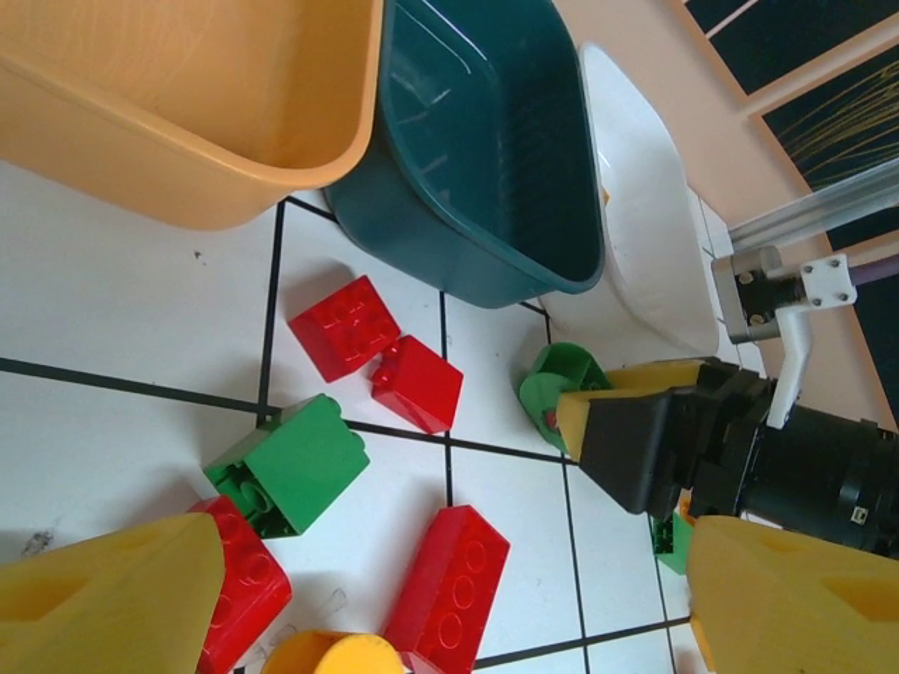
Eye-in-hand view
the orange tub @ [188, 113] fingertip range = 8.4 inches.
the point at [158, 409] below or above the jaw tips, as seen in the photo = Above.
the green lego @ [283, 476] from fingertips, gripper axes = Left by 2.1 inches, then down by 1.8 inches, then forward by 2.8 inches.
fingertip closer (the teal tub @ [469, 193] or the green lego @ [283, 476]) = The green lego.
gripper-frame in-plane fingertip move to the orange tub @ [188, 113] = Left by 4.3 inches, then up by 2.2 inches.
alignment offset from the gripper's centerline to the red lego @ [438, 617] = Left by 0.2 inches, then down by 4.7 inches.
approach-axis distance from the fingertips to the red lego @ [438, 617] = 3.0 inches.
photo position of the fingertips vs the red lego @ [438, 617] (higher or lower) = Higher.
